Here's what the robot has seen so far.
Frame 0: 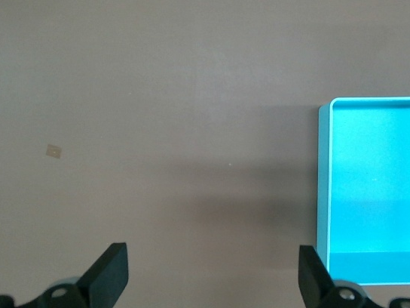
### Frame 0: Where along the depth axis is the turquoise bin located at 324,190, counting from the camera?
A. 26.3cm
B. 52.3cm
B.

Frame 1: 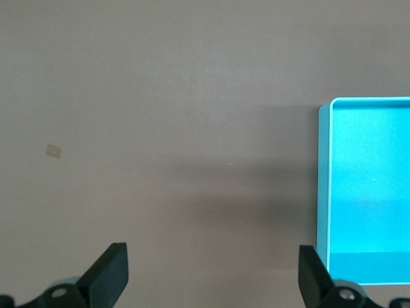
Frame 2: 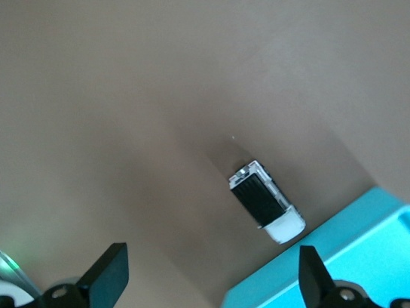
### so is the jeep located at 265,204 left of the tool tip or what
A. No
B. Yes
A.

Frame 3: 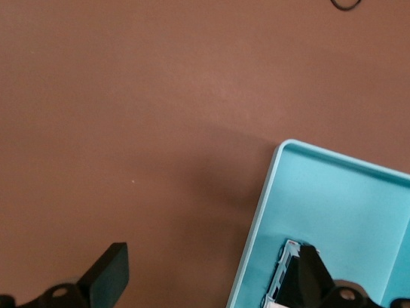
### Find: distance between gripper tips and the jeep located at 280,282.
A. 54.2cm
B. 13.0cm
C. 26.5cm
C.

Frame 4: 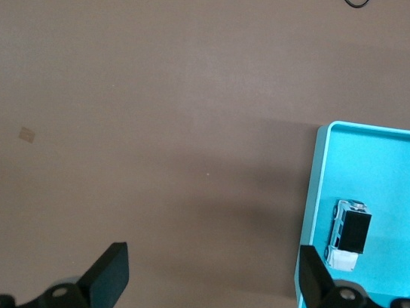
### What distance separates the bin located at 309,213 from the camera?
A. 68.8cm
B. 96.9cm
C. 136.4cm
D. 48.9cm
D.

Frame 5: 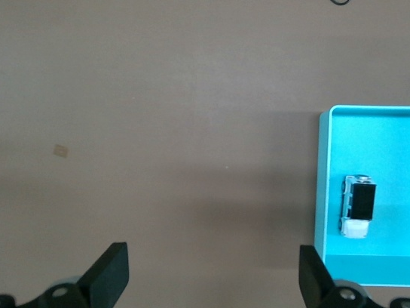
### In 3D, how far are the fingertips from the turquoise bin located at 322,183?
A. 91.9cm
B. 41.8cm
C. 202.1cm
B.

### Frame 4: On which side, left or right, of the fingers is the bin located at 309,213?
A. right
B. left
A.

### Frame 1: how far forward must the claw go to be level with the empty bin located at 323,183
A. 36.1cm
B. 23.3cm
A.

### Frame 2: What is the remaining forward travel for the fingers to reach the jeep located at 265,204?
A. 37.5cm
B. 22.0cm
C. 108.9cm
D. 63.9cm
B.

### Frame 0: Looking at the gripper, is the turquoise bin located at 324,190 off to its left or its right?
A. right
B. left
A.

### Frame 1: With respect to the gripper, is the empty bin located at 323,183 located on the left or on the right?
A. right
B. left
A.

